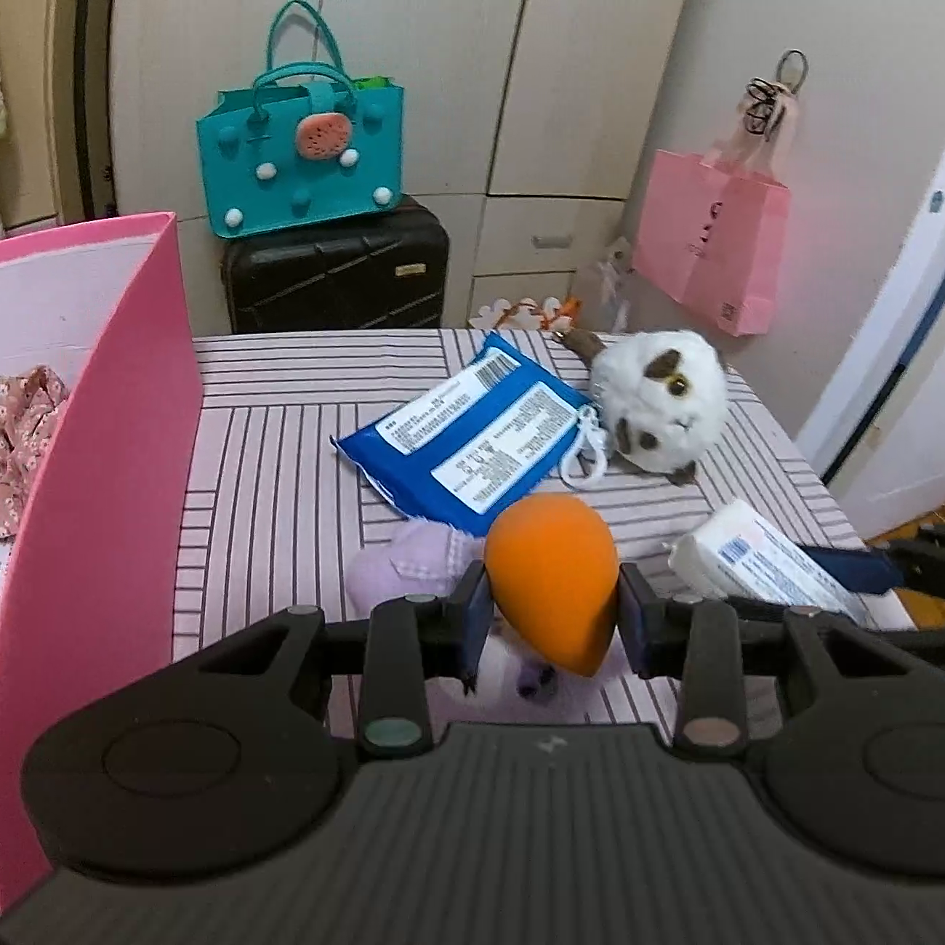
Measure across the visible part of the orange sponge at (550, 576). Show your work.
Physical span ≈ 4.6 cm
Opposite edges: (544, 661), (557, 492)
Span in the image = √((557 − 544)² + (661 − 492)²) = 169 px
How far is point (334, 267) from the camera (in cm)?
69.2
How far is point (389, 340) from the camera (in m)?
0.324
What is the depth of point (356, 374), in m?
0.294
